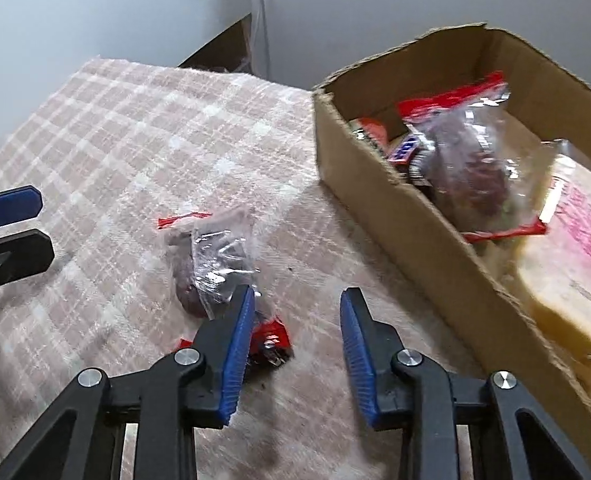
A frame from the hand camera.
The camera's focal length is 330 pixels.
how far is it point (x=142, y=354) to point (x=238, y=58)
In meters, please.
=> Close to 0.733 meters.
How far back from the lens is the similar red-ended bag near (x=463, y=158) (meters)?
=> 0.109 meters.
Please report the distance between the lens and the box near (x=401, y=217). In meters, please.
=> 0.117 meters, roughly.
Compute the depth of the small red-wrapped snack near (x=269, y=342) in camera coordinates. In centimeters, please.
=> It's roughly 13.3 centimeters from the lens.
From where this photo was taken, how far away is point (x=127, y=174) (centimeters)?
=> Roughly 20.2 centimeters from the viewpoint.
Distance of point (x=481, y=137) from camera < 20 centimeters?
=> Yes
